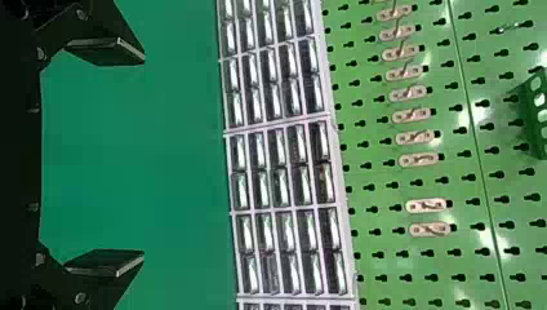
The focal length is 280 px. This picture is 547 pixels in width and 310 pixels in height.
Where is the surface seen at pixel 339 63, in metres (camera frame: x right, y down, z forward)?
(0.160, -0.230, 0.682)

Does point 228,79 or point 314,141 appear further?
point 228,79

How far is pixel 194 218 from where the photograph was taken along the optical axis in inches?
17.85

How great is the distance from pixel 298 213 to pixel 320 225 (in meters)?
0.046

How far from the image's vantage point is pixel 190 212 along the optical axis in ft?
1.463

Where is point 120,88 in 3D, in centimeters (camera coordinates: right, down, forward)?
(-19.3, -8.6, 34.5)

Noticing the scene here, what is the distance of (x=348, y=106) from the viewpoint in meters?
0.666

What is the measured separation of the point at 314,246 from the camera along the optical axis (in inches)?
20.05

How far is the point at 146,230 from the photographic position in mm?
351

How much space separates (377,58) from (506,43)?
0.253m

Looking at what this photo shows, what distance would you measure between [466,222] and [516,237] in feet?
0.285

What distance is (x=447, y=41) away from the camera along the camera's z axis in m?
0.613

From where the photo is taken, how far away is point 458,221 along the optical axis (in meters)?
0.572

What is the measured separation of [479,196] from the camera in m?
0.565

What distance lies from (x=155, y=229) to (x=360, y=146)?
1.584 ft

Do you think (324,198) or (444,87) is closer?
(324,198)

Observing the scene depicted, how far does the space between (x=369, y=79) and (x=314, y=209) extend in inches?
13.74

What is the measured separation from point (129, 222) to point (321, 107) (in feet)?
1.215

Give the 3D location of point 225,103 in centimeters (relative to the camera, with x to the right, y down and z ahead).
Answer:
(-10.7, -11.5, 59.8)

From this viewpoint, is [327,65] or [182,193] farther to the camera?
[327,65]

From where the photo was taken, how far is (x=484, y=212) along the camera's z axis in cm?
55.9

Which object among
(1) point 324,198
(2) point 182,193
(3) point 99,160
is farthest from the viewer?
(1) point 324,198

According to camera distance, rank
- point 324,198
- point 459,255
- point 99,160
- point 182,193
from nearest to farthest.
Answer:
point 99,160 → point 182,193 → point 324,198 → point 459,255
